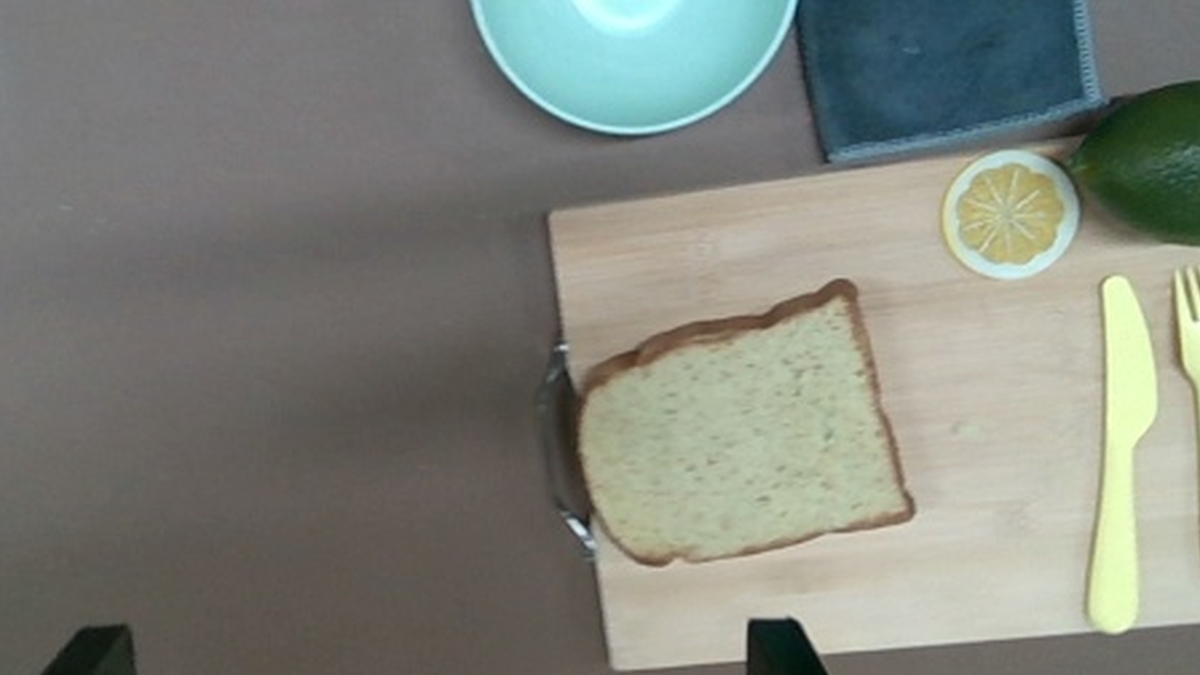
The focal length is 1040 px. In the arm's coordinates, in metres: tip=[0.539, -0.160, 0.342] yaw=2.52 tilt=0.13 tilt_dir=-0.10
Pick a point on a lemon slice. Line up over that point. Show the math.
Lemon slice: at (1008, 212)
Going straight down, the gripper lands at: (561, 260)
Offset right in the image ~ 0.199 m
Offset up in the image ~ 0.023 m
Image right, in the arm's axes = (cos(yaw), sin(yaw)) = (cos(2.52), sin(2.52)) = (-0.813, 0.582)
Image up, in the arm's axes = (-sin(yaw), cos(yaw)) = (-0.582, -0.813)
Move = offset right * image right + offset up * image up = 0.199 * (-0.813, 0.582) + 0.023 * (-0.582, -0.813) = (-0.175, 0.097) m
Target = tip + move = (0.539, -0.160) + (-0.175, 0.097) = (0.364, -0.063) m
Length of the move = sqrt((-0.175)**2 + 0.097**2) = 0.200 m
Lined up before the move (within 0.02 m)? 0.200 >= 0.02, so no
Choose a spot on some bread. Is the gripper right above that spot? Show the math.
Bread: at (735, 440)
Going straight down, the gripper lands at: (561, 260)
Offset right in the image ~ 0.080 m
Offset up in the image ~ -0.081 m
Image right, in the arm's axes = (cos(yaw), sin(yaw)) = (cos(2.52), sin(2.52)) = (-0.813, 0.582)
Image up, in the arm's axes = (-sin(yaw), cos(yaw)) = (-0.582, -0.813)
Move = offset right * image right + offset up * image up = 0.080 * (-0.813, 0.582) + (-0.081) * (-0.582, -0.813) = (-0.018, 0.112) m
Target = tip + move = (0.539, -0.160) + (-0.018, 0.112) = (0.521, -0.048) m
Length of the move = sqrt((-0.018)**2 + 0.112**2) = 0.113 m
Lined up (within 0.02 m)? 0.113 >= 0.02, so no
